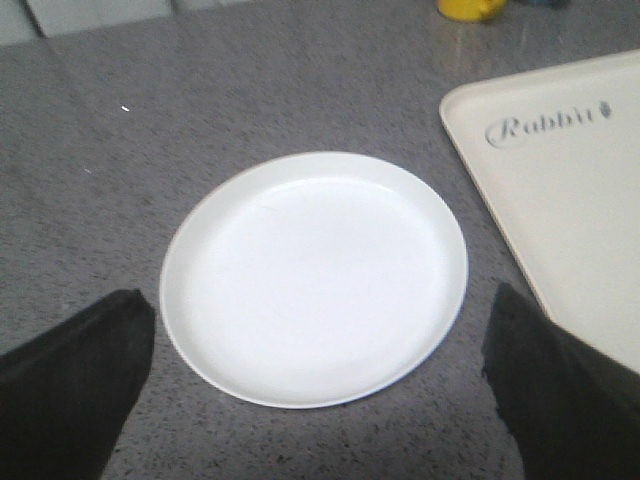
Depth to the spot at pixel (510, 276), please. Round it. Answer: About 30 cm
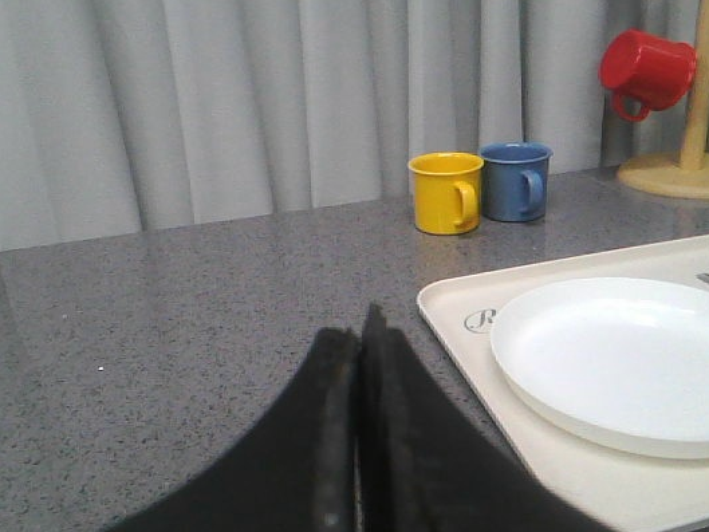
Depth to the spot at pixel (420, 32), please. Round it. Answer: About 70 cm
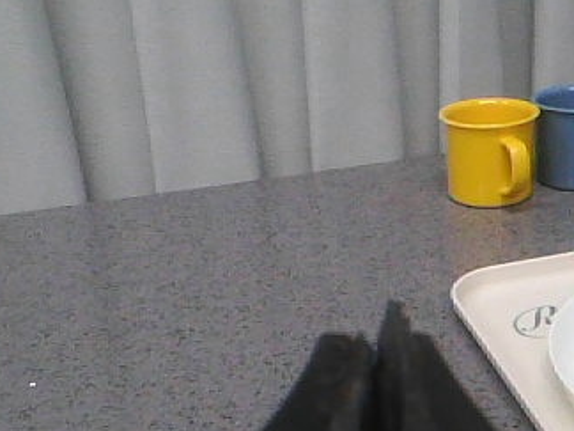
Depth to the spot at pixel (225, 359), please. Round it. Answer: About 50 cm
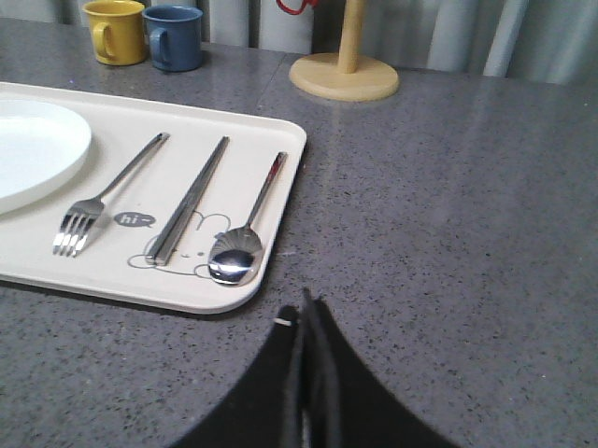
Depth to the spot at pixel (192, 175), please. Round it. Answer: About 41 cm
